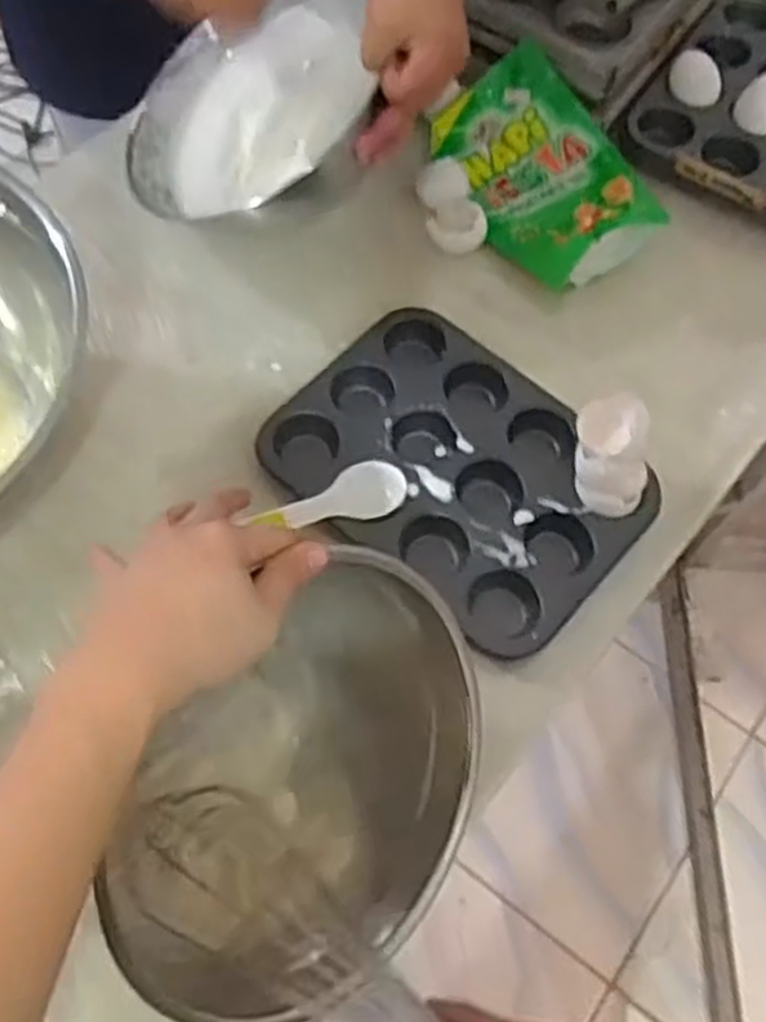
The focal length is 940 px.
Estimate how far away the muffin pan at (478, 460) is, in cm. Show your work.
Opposite edges: (324, 368), (597, 589)
Actual span ~ 25.5 cm
Apparent span = sqrt((597 - 324)**2 + (589 - 368)**2) = 351 px
Distance from the camera = focal length * actual span / apparent span = 940 * 25.5 / 351 = 68.3 cm
